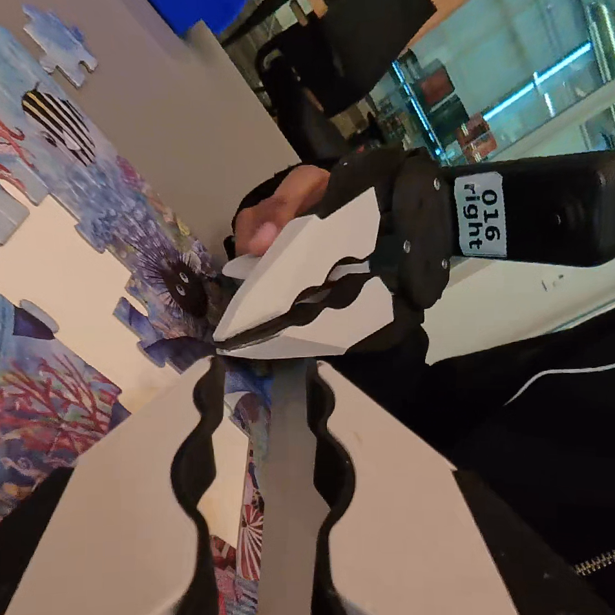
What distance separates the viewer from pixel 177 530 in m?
0.075

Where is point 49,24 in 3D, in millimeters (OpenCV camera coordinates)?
(-143, -150, 319)

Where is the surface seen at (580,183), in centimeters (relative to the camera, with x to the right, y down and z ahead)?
(11.0, -4.6, 23.4)

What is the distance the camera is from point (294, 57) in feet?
7.203

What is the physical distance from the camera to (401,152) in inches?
10.39

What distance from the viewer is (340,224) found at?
0.228 meters

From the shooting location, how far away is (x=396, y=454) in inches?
3.80

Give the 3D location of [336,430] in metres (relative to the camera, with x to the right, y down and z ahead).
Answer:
(0.006, 0.025, 0.103)

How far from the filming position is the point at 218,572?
191 mm

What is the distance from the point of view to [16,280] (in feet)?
0.623

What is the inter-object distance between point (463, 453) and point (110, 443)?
1.077ft

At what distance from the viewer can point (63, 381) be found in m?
0.181

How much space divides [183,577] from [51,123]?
256 millimetres

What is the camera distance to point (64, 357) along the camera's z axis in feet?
0.614
